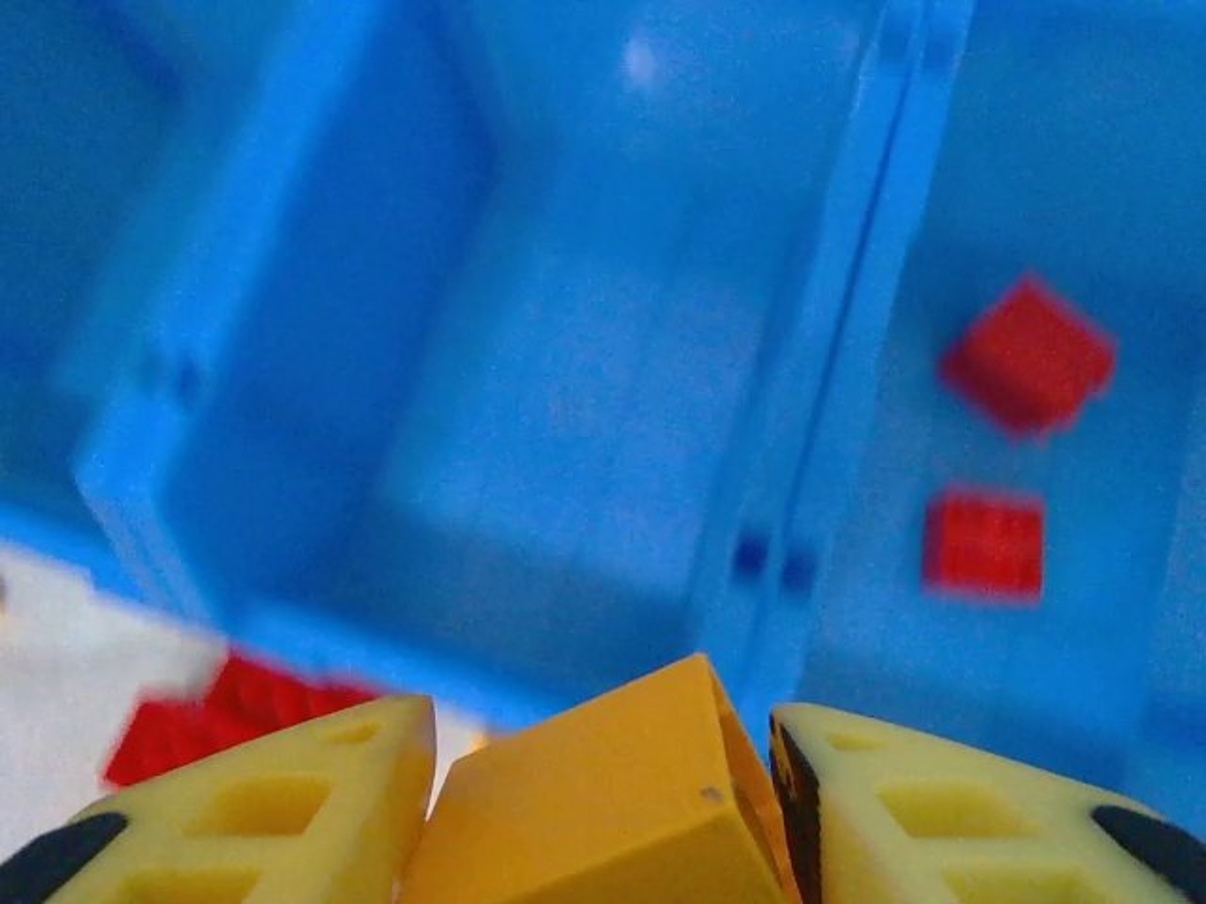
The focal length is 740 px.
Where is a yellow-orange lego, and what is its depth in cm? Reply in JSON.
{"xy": [634, 799], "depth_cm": 7.3}
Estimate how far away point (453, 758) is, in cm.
26.0
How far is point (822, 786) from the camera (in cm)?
7.4
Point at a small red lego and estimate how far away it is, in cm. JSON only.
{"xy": [982, 535], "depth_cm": 24.1}
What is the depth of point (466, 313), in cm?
29.5
